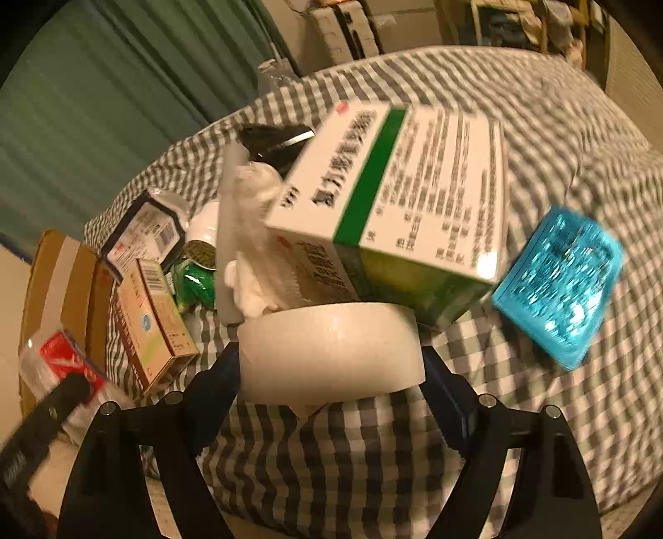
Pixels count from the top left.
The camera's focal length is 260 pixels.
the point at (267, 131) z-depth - 16.7 centimeters
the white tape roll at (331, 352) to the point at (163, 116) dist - 197.1 centimeters
